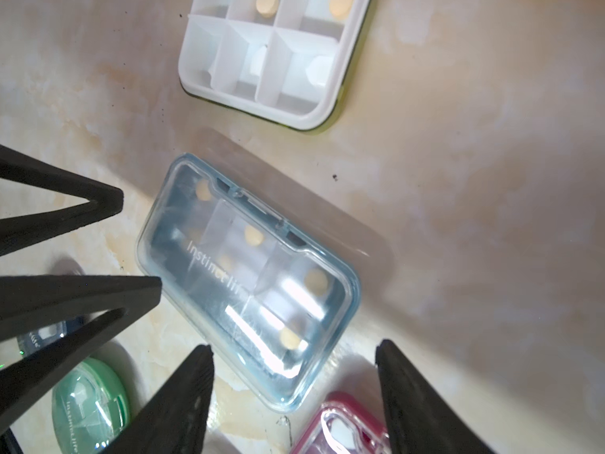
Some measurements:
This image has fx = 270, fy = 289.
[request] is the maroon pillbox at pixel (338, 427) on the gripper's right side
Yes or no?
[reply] Yes.
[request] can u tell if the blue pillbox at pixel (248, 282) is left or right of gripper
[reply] left
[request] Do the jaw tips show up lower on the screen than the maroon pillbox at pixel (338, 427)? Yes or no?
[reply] No.
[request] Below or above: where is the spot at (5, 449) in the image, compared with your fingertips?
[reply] Below.
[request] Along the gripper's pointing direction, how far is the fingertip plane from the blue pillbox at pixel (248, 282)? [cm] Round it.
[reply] 5
